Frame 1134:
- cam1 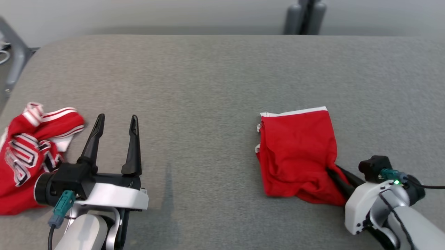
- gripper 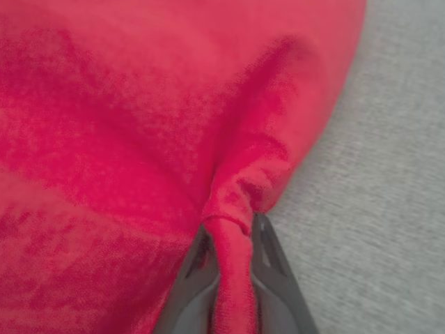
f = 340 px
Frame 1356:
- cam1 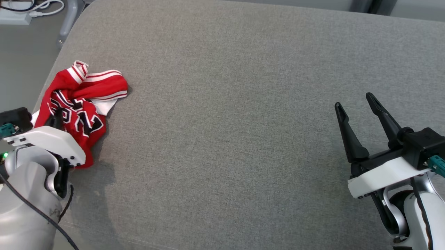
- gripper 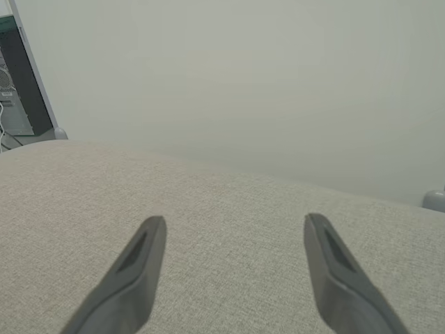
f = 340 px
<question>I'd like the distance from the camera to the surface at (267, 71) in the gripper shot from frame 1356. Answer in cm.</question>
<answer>roughly 61.6 cm</answer>
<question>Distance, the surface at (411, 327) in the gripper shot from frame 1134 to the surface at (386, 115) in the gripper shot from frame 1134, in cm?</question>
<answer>roughly 6.8 cm</answer>
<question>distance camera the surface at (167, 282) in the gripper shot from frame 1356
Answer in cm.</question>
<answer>roughly 23.9 cm</answer>
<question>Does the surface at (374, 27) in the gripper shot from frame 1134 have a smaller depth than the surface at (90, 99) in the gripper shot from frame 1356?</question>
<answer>yes</answer>
